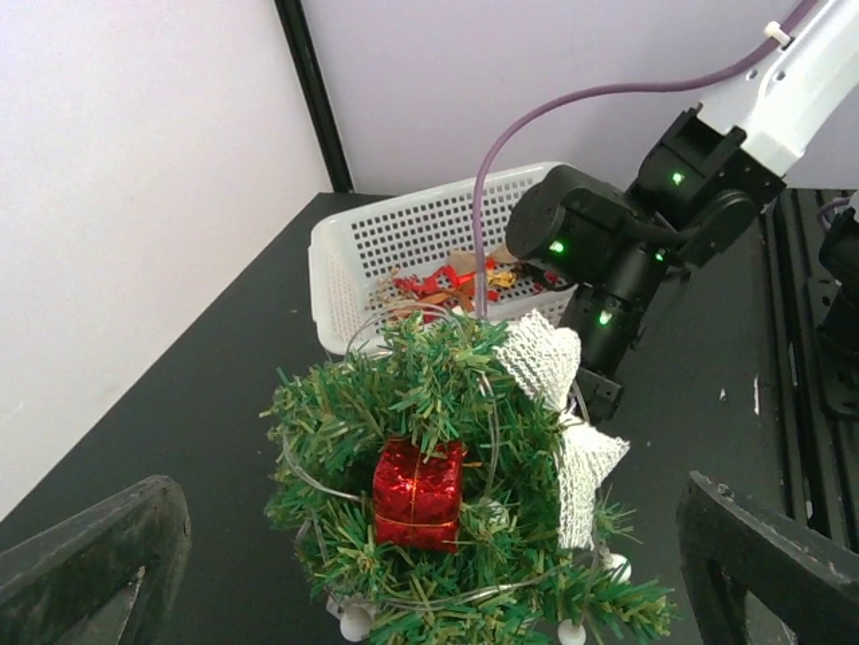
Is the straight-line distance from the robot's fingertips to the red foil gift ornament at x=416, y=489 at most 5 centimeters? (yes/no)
no

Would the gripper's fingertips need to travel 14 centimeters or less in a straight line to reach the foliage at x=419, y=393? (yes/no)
yes

